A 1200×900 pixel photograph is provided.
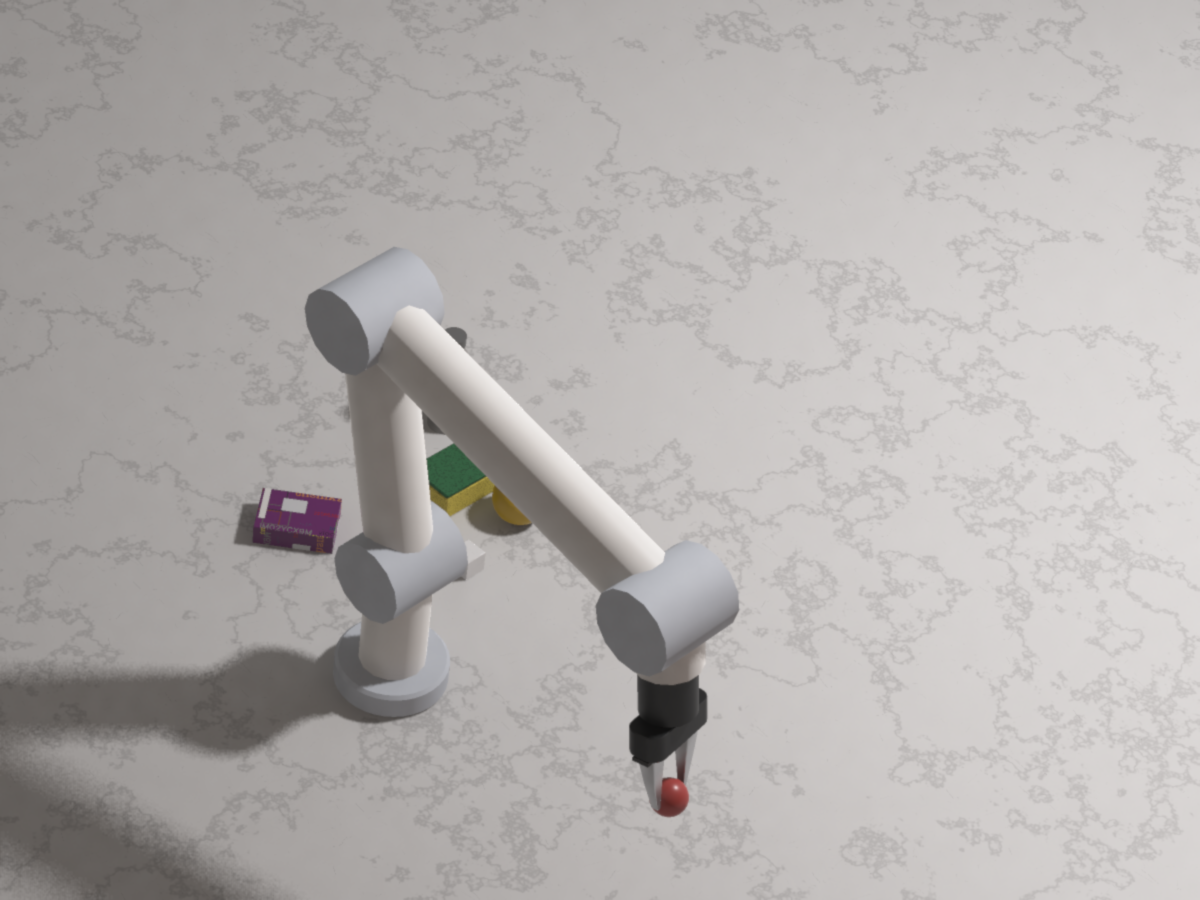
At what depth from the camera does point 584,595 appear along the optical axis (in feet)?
14.380

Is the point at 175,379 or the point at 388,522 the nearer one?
the point at 388,522

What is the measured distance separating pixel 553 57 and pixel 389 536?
1.260 metres

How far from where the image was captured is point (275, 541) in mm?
4385

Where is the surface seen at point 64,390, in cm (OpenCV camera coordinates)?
(-65.5, -7.3, 454.9)

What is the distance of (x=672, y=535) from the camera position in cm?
447.2

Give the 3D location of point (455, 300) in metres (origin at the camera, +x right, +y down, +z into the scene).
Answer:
(-0.184, -0.191, 4.745)

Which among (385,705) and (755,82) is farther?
(755,82)

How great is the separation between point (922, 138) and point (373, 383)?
1375mm

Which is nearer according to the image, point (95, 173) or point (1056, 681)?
point (1056, 681)

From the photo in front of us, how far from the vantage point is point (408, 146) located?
16.283ft

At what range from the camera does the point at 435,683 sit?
420.9 centimetres

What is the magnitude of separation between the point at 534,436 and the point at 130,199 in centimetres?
115.6

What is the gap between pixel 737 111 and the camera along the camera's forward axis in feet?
16.705

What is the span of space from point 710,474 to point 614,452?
121mm

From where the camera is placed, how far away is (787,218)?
493.4cm

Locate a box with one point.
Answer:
(297,520)

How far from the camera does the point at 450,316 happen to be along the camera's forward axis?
4.721 m
